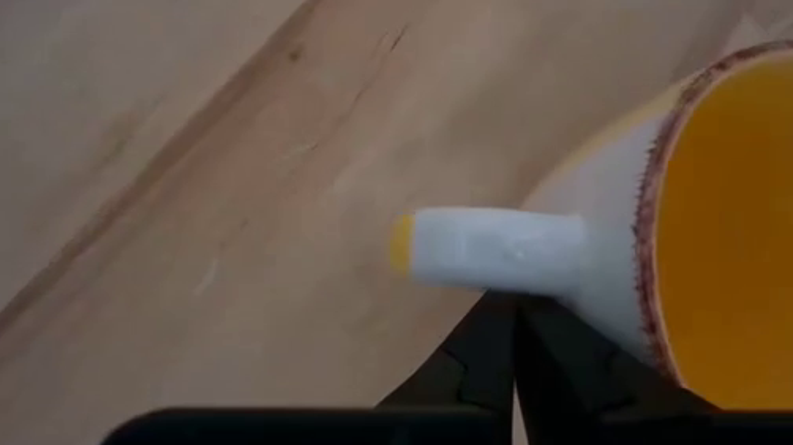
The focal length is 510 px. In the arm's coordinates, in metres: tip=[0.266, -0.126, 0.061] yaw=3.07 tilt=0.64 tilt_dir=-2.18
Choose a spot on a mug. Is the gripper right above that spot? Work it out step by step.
Mug: at (744, 232)
Where the gripper would land: (516, 312)
Offset right in the image ≈ 0.060 m
Offset up in the image ≈ 0.019 m
Image right, in the arm's axes = (cos(yaw), sin(yaw)) = (cos(3.07), sin(3.07)) = (-0.997, 0.072)
Image up, in the arm's axes = (-sin(yaw), cos(yaw)) = (-0.072, -0.997)
Move = offset right × image right + offset up × image up = 0.060 × (-0.997, 0.072) + 0.019 × (-0.072, -0.997) = (-0.061, -0.015) m
Goal = tip + move = (0.266, -0.126) + (-0.061, -0.015) = (0.205, -0.141) m
Distance to move = √((-0.061)² + (-0.015)²) = 0.063 m
Lined up (within 0.02 m)? 0.063 ≥ 0.02, so no
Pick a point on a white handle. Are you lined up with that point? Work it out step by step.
White handle: at (485, 248)
Where the gripper would land: (516, 312)
Offset right in the image ≈ -0.013 m
Offset up in the image ≈ 0.011 m
Image right, in the arm's axes = (cos(yaw), sin(yaw)) = (cos(3.07), sin(3.07)) = (-0.997, 0.072)
Image up, in the arm's axes = (-sin(yaw), cos(yaw)) = (-0.072, -0.997)
Move = offset right × image right + offset up × image up = -0.013 × (-0.997, 0.072) + 0.011 × (-0.072, -0.997) = (0.012, -0.012) m
Goal = tip + move = (0.266, -0.126) + (0.012, -0.012) = (0.278, -0.138) m
Distance to move = √(0.012² + (-0.012)²) = 0.017 m
Lined up (within 0.02 m)? 0.017 < 0.02, so yes
